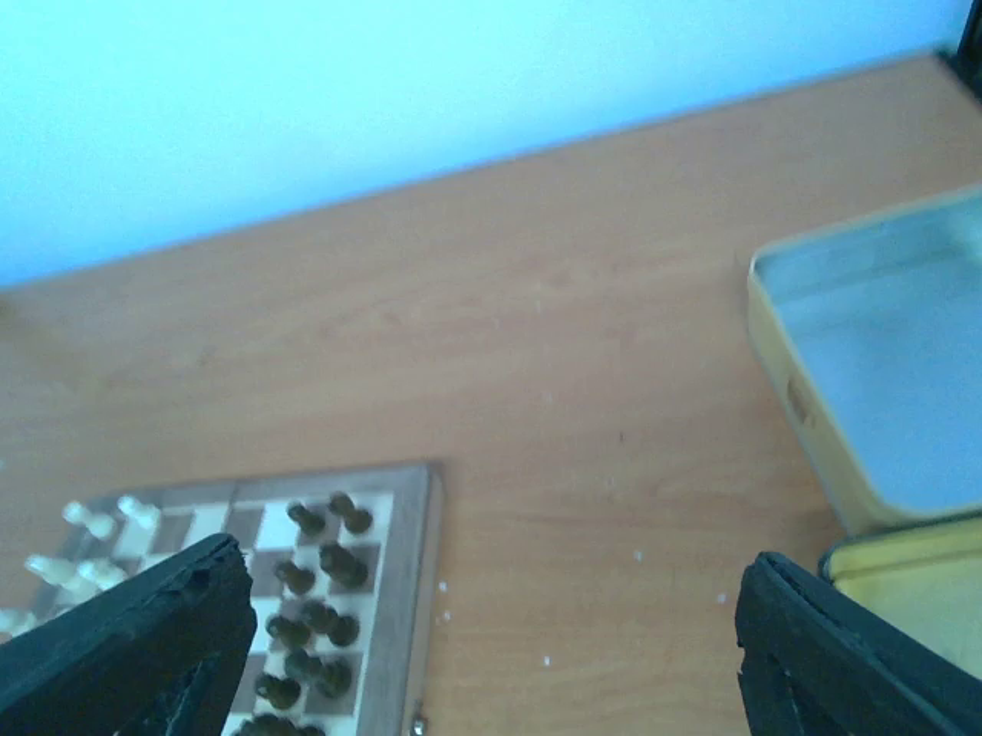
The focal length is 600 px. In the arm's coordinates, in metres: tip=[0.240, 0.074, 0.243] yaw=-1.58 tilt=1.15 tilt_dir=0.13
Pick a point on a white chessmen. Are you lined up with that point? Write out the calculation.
White chessmen: pixel (100, 525)
Where the gripper would land if lowered vertically: (650, 734)
Gap right in the image ≈ -0.359 m
Gap up in the image ≈ 0.131 m
Image right, in the arm's axes = (cos(yaw), sin(yaw)) = (cos(-1.58), sin(-1.58)) = (-0.009, -1.000)
Image up, in the arm's axes = (-sin(yaw), cos(yaw)) = (1.000, -0.009)
Move = gap right × image right + gap up × image up = -0.359 × (-0.009, -1.000) + 0.131 × (1.000, -0.009) = (0.134, 0.358) m
New position = tip + move = (0.240, 0.074) + (0.134, 0.358) = (0.374, 0.432) m
Distance to move = √(0.134² + 0.358²) = 0.382 m
Lined up (within 0.02 m)? 0.382 ≥ 0.02, so no
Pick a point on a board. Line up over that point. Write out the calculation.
Board: pixel (390, 606)
Where the gripper would land if lowered vertically: (650, 734)
Gap right in the image ≈ -0.131 m
Gap up in the image ≈ 0.063 m
Image right, in the arm's axes = (cos(yaw), sin(yaw)) = (cos(-1.58), sin(-1.58)) = (-0.009, -1.000)
Image up, in the arm's axes = (-sin(yaw), cos(yaw)) = (1.000, -0.009)
Move = gap right × image right + gap up × image up = -0.131 × (-0.009, -1.000) + 0.063 × (1.000, -0.009) = (0.064, 0.130) m
New position = tip + move = (0.240, 0.074) + (0.064, 0.130) = (0.304, 0.204) m
Distance to move = √(0.064² + 0.130²) = 0.145 m
Already lined up (within 0.02 m)? 0.145 ≥ 0.02, so no
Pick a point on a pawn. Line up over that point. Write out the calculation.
Pawn: pixel (298, 578)
Where the gripper would land if lowered vertically: (650, 734)
Gap right in the image ≈ -0.184 m
Gap up in the image ≈ 0.078 m
Image right, in the arm's axes = (cos(yaw), sin(yaw)) = (cos(-1.58), sin(-1.58)) = (-0.009, -1.000)
Image up, in the arm's axes = (-sin(yaw), cos(yaw)) = (1.000, -0.009)
Move = gap right × image right + gap up × image up = -0.184 × (-0.009, -1.000) + 0.078 × (1.000, -0.009) = (0.080, 0.183) m
New position = tip + move = (0.240, 0.074) + (0.080, 0.183) = (0.320, 0.257) m
Distance to move = √(0.080² + 0.183²) = 0.200 m
Already lined up (within 0.02 m)? 0.200 ≥ 0.02, so no
